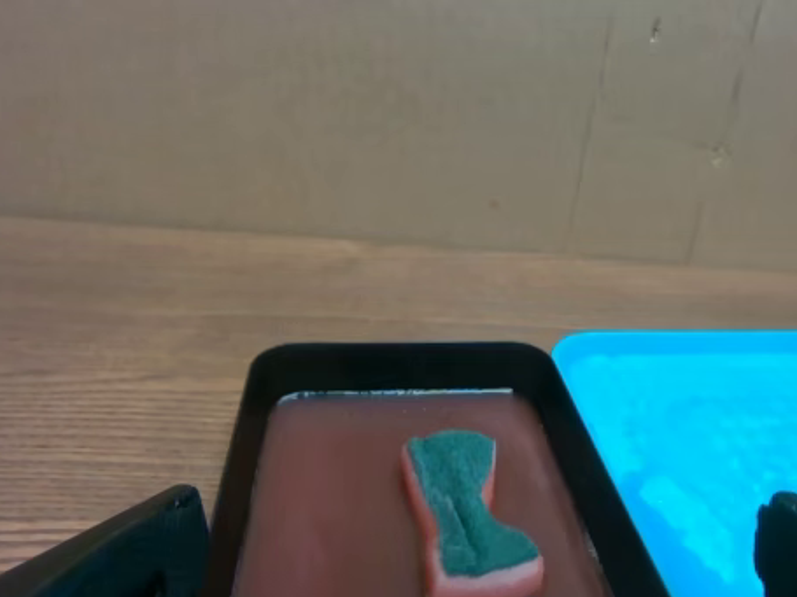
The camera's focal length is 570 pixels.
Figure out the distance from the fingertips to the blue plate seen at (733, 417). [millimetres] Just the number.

360

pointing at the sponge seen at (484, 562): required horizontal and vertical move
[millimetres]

right 0; down 136

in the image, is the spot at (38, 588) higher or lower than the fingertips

lower

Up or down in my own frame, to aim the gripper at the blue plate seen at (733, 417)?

down

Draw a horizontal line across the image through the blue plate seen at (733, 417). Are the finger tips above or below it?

below

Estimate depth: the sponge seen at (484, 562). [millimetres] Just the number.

251

